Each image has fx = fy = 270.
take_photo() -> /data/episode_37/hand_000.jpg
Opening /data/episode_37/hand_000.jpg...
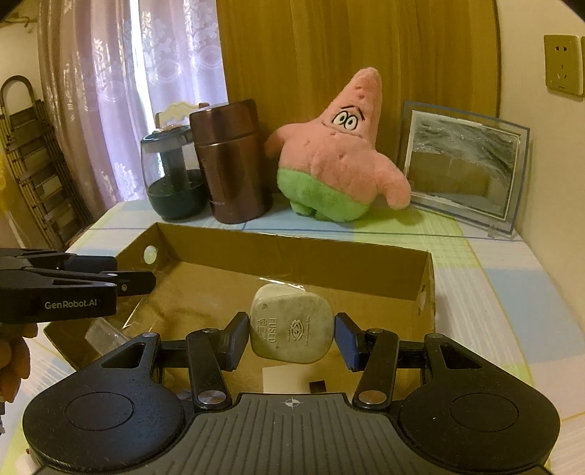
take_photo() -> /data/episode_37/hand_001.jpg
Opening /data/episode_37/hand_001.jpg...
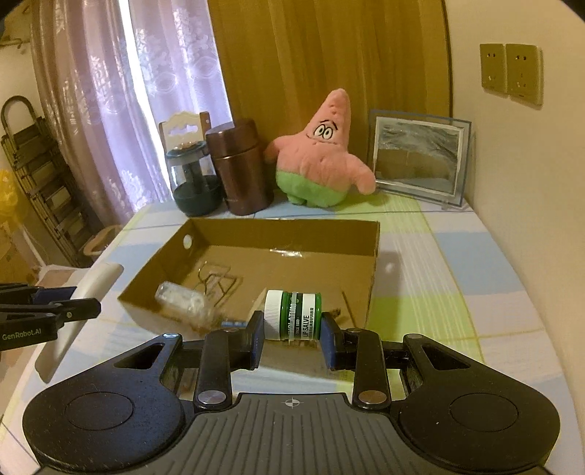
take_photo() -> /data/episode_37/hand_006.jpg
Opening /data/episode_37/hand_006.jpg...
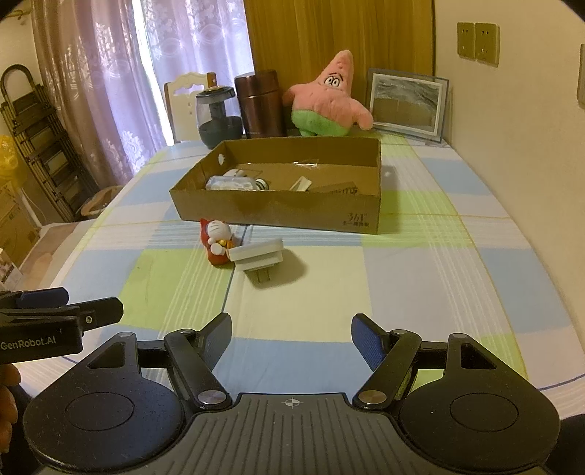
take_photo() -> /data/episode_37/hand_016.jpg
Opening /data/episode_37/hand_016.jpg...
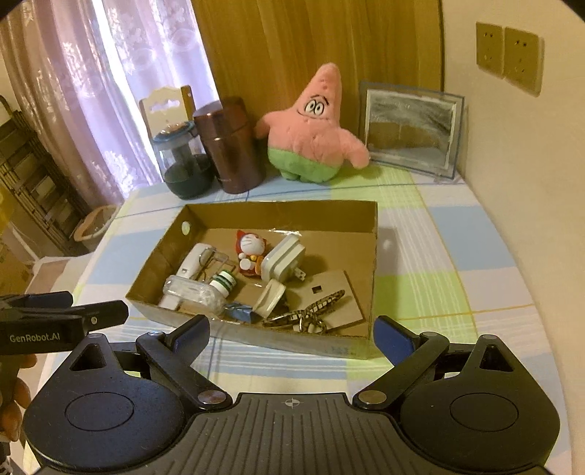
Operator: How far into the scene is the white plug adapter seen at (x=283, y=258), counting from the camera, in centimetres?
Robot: 34.7 cm
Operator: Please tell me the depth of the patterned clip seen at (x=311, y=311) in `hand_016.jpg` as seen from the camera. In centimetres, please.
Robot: 31.7 cm
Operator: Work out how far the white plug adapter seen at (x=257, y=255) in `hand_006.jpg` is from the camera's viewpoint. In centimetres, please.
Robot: 30.5 cm
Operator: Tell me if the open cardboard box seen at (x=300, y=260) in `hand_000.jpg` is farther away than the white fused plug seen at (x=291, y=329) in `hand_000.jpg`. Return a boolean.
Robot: true
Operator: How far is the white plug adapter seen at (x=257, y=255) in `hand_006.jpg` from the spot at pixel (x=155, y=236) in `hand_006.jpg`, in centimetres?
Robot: 24.0 cm
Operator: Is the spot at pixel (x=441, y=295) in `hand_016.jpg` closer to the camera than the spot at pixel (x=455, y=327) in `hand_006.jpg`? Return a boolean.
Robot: false
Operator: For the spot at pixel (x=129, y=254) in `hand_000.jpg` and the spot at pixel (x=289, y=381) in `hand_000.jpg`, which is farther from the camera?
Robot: the spot at pixel (x=129, y=254) in `hand_000.jpg`
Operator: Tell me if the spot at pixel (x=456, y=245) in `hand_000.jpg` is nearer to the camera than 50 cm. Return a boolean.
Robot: true
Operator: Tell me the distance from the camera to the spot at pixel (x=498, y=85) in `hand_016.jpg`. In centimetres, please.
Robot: 27.4 cm
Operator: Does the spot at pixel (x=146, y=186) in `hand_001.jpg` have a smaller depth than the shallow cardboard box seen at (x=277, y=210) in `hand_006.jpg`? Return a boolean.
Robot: false
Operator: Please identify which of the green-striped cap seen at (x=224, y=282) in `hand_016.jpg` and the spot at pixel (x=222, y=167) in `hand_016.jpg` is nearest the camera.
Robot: the green-striped cap seen at (x=224, y=282) in `hand_016.jpg`
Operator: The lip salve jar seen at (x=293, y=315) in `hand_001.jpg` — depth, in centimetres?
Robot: 12.6 cm
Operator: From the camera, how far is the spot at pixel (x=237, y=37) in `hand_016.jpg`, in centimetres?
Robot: 41.3 cm
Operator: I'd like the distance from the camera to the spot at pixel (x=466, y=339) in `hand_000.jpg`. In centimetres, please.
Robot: 21.5 cm
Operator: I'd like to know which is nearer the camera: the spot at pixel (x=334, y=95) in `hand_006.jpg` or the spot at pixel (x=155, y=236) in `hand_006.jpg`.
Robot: the spot at pixel (x=155, y=236) in `hand_006.jpg`
